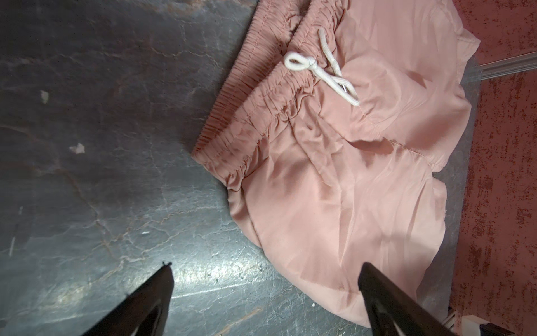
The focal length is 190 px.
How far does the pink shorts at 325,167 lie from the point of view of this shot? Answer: Around 0.177 m.
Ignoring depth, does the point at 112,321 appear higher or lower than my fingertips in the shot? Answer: Lower.
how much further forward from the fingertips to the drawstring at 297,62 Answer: Around 0.118 m.
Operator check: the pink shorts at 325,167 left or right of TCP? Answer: Right.
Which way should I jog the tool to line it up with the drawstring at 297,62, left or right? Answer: Right.
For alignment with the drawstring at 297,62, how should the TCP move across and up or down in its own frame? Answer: 0.028 m to the right, 0.090 m up.
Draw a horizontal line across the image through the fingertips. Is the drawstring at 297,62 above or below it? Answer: Above.
